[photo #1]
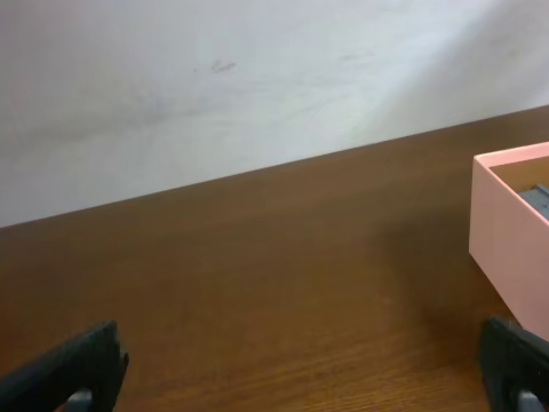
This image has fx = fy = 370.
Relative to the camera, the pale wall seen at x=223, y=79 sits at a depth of 0.576 m.
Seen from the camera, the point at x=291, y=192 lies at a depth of 0.542 m.
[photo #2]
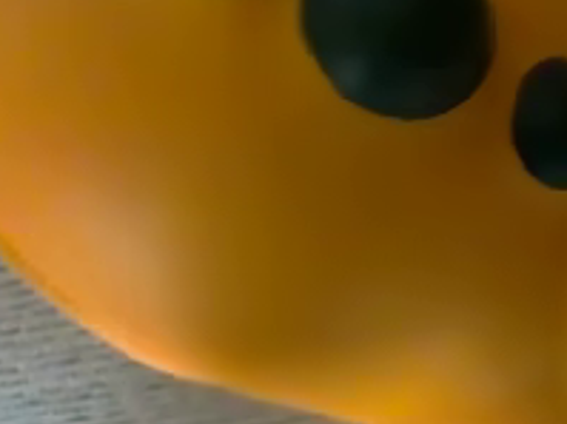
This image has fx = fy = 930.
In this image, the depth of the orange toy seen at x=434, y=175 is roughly 0.072 m.
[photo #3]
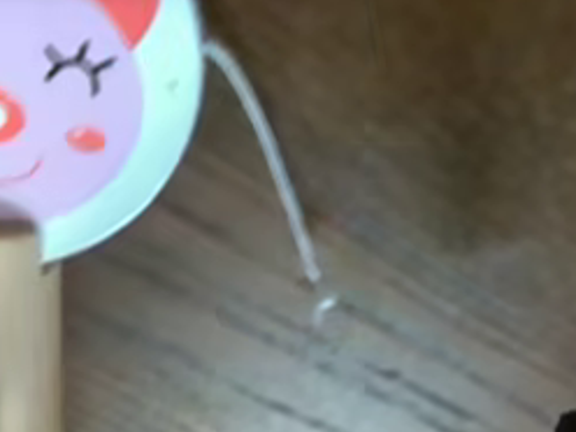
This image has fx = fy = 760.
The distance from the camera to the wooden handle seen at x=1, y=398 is 0.097 m.
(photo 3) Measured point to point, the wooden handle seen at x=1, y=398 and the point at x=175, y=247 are 0.031 m apart.
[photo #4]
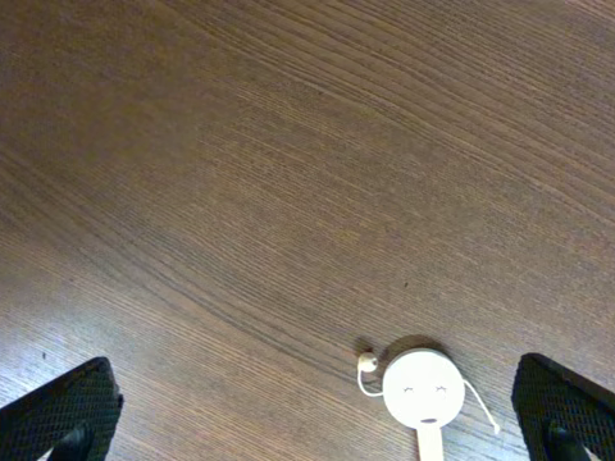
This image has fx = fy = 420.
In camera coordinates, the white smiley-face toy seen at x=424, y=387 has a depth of 0.256 m.
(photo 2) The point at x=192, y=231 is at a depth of 0.070 m.
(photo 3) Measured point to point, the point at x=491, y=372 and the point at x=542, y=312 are 0.013 m apart.
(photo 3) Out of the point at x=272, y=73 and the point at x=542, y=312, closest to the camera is the point at x=272, y=73.
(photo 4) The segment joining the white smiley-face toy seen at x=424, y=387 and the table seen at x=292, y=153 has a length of 0.169 m.
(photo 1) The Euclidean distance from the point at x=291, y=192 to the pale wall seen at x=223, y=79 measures 0.204 m.
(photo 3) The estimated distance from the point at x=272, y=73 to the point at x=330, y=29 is 0.009 m.
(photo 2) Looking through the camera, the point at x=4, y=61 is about 0.074 m away.
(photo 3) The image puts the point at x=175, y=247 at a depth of 0.105 m.
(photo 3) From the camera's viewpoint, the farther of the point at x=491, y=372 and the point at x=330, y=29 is the point at x=491, y=372.
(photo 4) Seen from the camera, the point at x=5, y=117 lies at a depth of 0.281 m.
